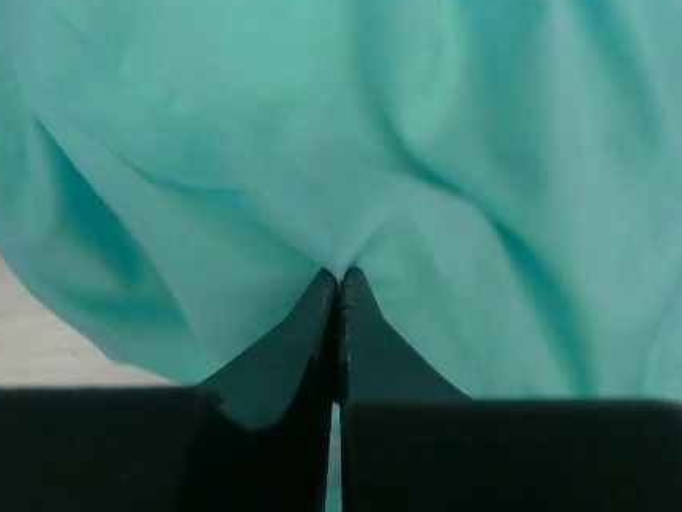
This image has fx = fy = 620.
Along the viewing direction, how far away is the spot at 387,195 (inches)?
9.0
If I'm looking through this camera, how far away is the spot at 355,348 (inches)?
3.9
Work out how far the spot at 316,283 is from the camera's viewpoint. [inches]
5.4
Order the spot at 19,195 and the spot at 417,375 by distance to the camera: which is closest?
spot at 417,375
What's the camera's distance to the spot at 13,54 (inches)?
8.5
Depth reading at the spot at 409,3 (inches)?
8.9
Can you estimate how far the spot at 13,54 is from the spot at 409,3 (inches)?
5.7
